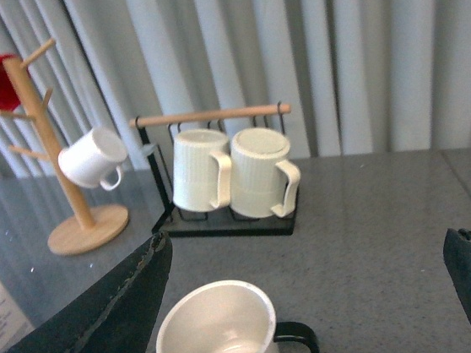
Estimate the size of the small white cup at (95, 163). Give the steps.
True size ≈ 9.3 cm
Edge pixels: (71, 180), (123, 144)
Size in the image = √((123 - 71)² + (180 - 144)²) = 63 px
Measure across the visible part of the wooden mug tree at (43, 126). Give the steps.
True size ≈ 30.3 cm
Edge pixels: (14, 57), (96, 248)
Size in the image = √((96 - 14)² + (248 - 57)²) = 208 px
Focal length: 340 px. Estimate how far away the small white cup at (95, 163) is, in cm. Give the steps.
Depth = focal length · true size / size in the image = 340 · 9.3 / 63 = 50.2 cm
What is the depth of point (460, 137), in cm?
65.2
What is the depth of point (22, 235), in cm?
61.7
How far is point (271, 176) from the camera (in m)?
0.427
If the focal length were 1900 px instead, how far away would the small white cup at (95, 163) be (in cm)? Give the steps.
Depth = focal length · true size / size in the image = 1900 · 9.3 / 63 = 280.5 cm
